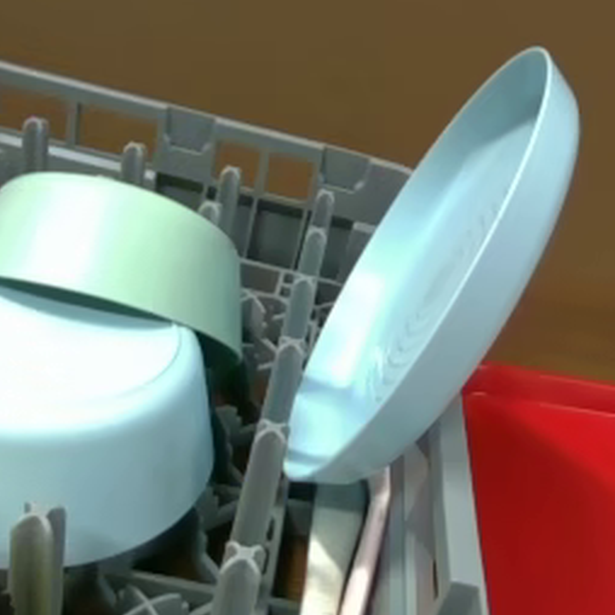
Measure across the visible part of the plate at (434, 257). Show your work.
Real size ≈ 15.3 cm
Edges: (318, 480), (561, 75)
Size in the image = √((561 − 318)² + (480 − 75)²) = 472 px
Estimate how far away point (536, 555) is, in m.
0.356
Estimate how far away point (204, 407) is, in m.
0.278
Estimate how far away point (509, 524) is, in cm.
36.9
